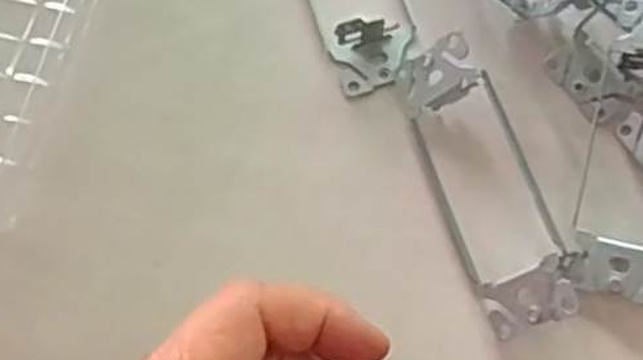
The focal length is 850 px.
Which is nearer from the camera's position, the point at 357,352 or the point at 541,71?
the point at 357,352

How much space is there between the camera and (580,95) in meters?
0.32

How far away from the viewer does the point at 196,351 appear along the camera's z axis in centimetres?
23.3

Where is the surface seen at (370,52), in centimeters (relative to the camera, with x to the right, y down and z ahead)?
(1.9, -4.9, 32.4)

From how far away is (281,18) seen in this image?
328mm

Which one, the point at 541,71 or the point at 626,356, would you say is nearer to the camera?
the point at 626,356

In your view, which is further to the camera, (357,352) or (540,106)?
(540,106)

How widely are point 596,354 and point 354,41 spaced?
14.2cm

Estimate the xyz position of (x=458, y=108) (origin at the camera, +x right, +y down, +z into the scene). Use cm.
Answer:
(5.2, -2.7, 31.9)

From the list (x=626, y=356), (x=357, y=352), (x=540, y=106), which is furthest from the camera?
(x=540, y=106)

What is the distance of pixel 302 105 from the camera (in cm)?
31.9

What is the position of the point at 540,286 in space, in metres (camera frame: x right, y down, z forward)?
(0.073, 0.035, 0.283)

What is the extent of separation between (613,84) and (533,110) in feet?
0.10

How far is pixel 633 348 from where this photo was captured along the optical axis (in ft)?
0.95

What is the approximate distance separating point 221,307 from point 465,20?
0.16 meters

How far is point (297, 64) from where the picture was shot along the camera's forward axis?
0.32 metres

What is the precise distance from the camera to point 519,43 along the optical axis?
1.065 ft

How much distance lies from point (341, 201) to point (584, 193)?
0.288 feet

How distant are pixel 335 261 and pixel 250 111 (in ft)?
0.21

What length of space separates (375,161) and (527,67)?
7.1 cm

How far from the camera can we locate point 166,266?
11.92 inches

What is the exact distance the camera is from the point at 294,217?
0.31 meters

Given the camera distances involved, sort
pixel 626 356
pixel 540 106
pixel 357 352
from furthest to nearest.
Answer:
pixel 540 106 → pixel 626 356 → pixel 357 352
